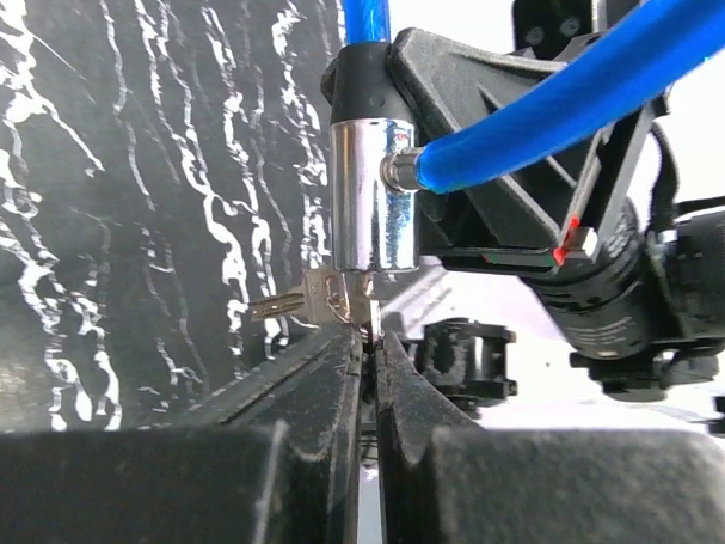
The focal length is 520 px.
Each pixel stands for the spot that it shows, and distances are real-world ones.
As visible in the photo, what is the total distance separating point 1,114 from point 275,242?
8.39 inches

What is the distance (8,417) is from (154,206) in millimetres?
143

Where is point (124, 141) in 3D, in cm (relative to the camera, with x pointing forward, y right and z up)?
(31.4, -14.3, 7.8)

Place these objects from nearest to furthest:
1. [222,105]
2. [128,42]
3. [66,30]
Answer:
1. [66,30]
2. [128,42]
3. [222,105]

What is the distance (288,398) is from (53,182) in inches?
9.59

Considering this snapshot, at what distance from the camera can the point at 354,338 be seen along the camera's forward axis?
0.423 ft

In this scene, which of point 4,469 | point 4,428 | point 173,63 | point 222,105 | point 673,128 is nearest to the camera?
point 4,469

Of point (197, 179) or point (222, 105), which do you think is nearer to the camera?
point (197, 179)

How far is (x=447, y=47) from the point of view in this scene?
14.4cm

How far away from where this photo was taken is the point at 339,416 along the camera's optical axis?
0.269 feet

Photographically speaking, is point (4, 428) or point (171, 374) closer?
point (4, 428)

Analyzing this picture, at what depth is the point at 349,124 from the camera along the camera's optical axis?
13.2 cm

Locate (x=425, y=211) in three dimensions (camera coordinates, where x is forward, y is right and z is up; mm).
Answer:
(183, 23, 21)

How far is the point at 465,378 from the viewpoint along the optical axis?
450 millimetres

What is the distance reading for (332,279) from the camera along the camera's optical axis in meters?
0.143

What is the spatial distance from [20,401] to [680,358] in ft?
1.110

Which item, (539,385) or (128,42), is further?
(539,385)

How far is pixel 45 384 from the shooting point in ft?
0.846

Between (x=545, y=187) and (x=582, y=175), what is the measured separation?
0.014 meters

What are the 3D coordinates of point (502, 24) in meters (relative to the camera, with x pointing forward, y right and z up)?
(0.648, 0.177, 0.313)

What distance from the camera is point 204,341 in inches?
13.90

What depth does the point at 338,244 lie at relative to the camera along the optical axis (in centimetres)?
13.8

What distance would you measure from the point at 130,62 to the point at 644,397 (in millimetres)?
367
